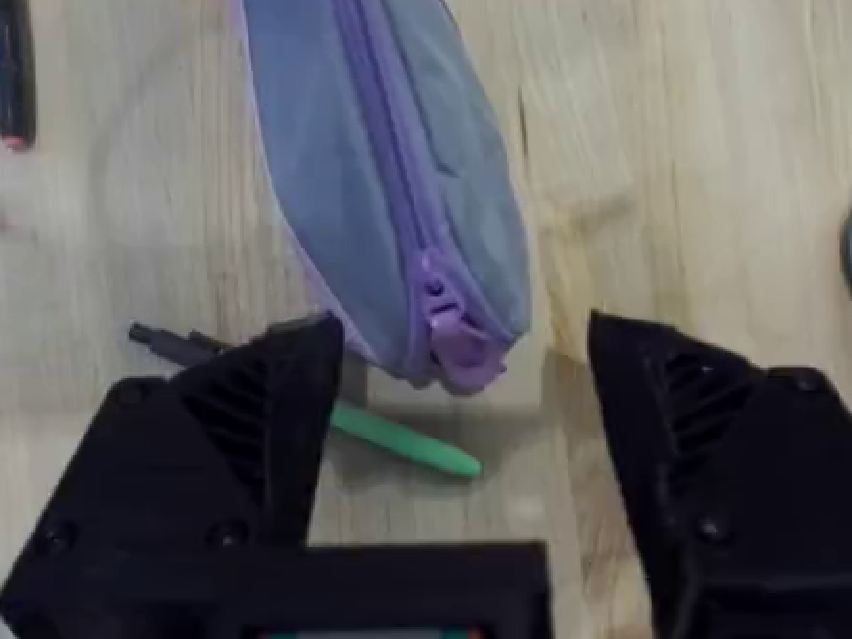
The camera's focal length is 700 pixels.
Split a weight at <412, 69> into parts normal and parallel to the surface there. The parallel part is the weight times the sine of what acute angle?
43 deg
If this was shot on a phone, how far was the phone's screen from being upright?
85 deg
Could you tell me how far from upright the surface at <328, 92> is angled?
32 deg
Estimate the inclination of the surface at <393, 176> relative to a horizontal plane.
11 deg
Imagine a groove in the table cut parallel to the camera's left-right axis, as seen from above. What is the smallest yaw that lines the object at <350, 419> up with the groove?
23 deg
